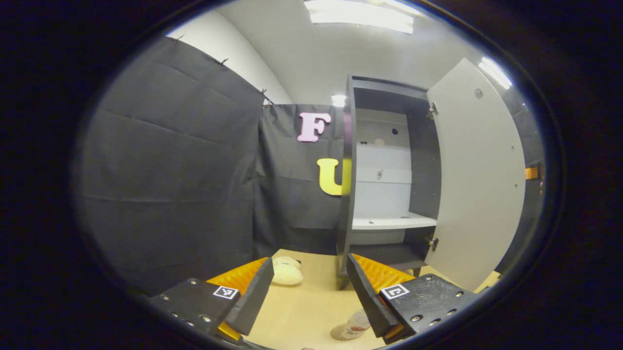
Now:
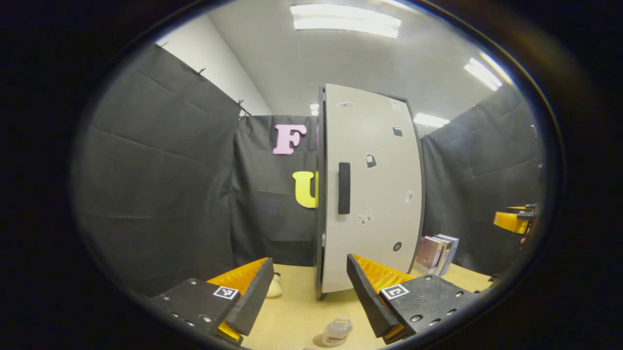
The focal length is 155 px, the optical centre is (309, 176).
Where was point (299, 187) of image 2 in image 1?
[323, 174]
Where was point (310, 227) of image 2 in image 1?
[333, 215]
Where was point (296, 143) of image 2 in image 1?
[320, 131]
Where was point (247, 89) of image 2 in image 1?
[268, 80]
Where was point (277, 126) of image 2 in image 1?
[302, 114]
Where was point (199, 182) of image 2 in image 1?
[223, 167]
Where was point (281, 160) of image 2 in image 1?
[306, 147]
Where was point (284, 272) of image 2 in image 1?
[305, 260]
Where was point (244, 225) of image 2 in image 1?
[266, 211]
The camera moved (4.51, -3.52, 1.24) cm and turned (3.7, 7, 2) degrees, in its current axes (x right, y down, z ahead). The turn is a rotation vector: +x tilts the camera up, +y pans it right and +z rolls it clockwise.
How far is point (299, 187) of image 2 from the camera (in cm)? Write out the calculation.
Same point in image 1: (323, 174)
Lens distortion: small
Without the rotation = (323, 174) rotated by (-3.7, -7, -2) degrees = (304, 184)
Disparity in x = 304 - 299 = 5 px, too small to triangulate
Depth ≈ 128.0 cm
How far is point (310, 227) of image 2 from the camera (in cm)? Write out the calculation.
Same point in image 1: (333, 215)
Lens distortion: too large to triangulate
Depth ≈ 114.2 cm
